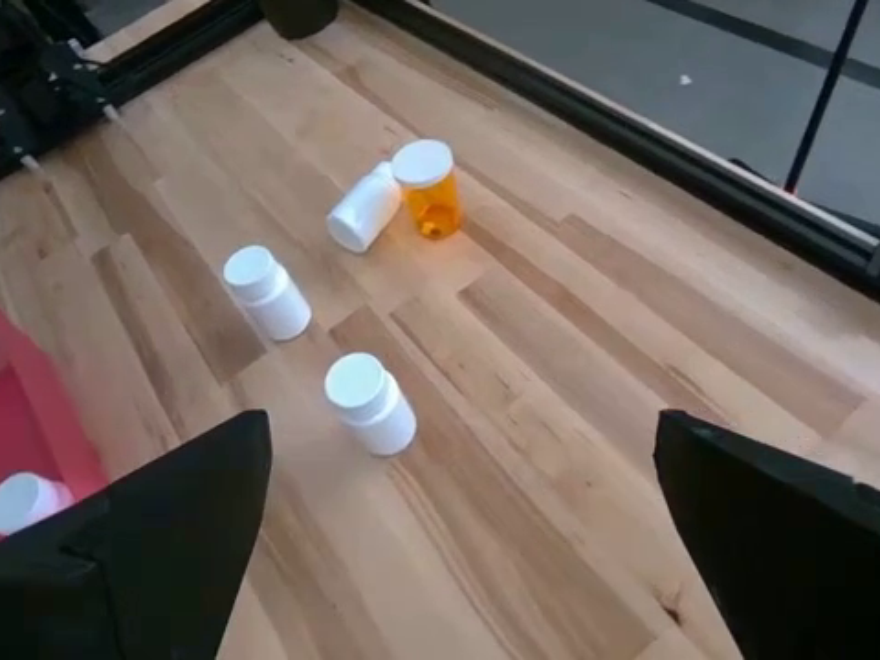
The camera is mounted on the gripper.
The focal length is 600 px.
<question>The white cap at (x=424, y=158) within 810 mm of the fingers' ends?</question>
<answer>yes</answer>
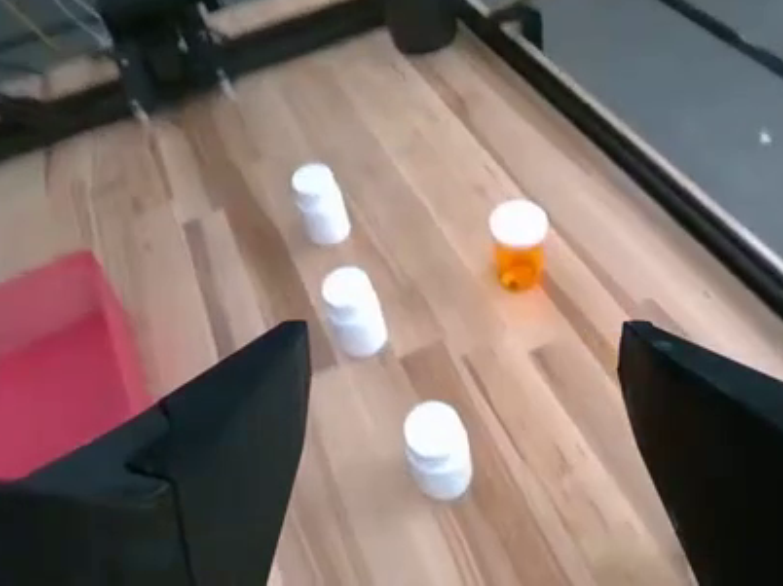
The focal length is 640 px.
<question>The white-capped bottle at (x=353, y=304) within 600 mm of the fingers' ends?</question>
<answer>yes</answer>
